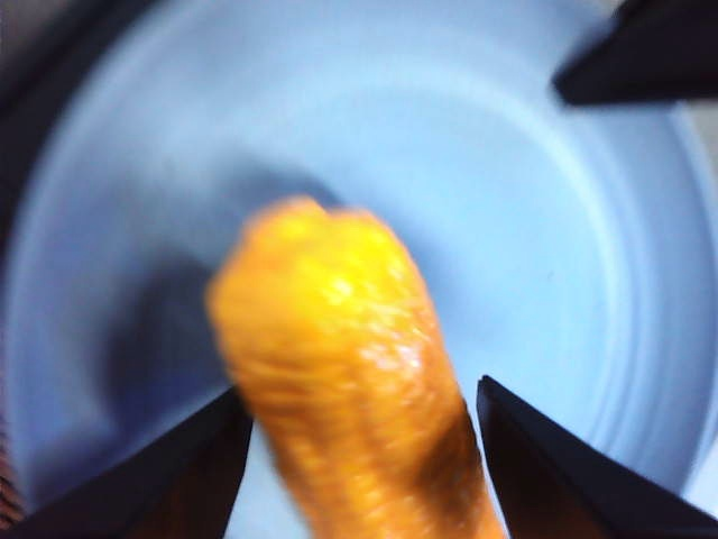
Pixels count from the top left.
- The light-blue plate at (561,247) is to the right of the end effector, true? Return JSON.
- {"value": true}
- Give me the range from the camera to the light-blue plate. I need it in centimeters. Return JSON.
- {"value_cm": 19.8}
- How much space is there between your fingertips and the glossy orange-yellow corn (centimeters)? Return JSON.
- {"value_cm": 2.7}
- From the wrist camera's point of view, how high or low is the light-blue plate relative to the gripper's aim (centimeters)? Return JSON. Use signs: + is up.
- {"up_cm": 1.0}
